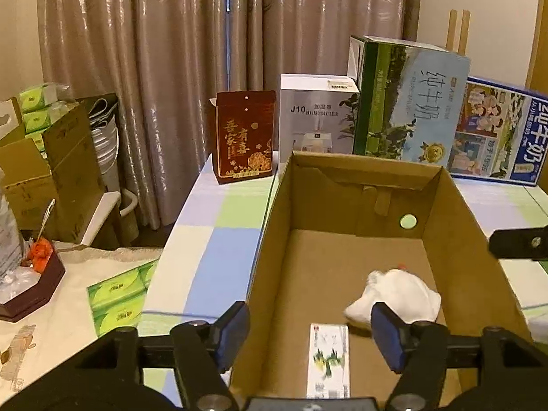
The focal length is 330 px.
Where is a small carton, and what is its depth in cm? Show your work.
Pixel: (329, 359)
Endpoints: (308, 361), (349, 361)
Span in pixels = 349 − 308 = 41 px
Physical span ≈ 3.9 cm
Depth = focal length × physical span ÷ span in pixels = 330 × 3.9 ÷ 41 = 31.4 cm
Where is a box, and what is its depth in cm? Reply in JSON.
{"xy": [466, 230], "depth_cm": 34.2}
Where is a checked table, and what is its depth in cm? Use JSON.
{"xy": [213, 253], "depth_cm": 45.5}
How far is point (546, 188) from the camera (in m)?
0.826
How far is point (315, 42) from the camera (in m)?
1.278
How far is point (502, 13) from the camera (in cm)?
66.4
